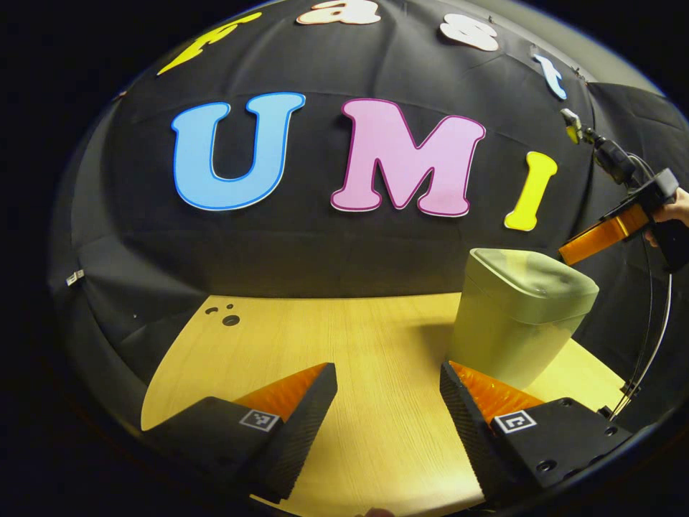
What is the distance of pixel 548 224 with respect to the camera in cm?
53.6

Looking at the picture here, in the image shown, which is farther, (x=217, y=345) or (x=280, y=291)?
(x=280, y=291)

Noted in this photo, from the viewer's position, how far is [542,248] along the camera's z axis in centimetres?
57.7

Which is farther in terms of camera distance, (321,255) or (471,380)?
(321,255)

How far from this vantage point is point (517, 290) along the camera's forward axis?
227 mm

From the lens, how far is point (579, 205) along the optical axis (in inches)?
19.34

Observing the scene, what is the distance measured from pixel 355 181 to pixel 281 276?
340 mm

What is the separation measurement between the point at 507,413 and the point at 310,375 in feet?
0.375

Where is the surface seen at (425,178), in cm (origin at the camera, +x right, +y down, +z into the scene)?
(18.3, -21.6, 48.4)

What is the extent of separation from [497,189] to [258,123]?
618 millimetres

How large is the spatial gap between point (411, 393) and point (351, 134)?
608 mm

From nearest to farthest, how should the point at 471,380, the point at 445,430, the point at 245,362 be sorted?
the point at 471,380 < the point at 445,430 < the point at 245,362

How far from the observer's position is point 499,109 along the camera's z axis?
38.6 cm

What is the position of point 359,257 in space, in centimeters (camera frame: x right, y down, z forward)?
(3.9, -0.3, 58.8)

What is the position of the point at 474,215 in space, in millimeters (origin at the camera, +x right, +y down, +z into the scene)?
(342, -134, 533)

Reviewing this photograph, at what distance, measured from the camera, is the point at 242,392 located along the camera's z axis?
1.142 ft

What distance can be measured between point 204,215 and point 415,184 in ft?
1.705

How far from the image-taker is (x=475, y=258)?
34.7 centimetres

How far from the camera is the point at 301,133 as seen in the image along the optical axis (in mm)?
420

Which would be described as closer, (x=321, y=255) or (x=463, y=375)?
(x=463, y=375)

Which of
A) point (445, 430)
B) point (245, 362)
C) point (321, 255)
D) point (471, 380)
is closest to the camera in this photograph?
point (471, 380)

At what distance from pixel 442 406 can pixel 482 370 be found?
11.4cm

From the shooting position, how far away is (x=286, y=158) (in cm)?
44.4
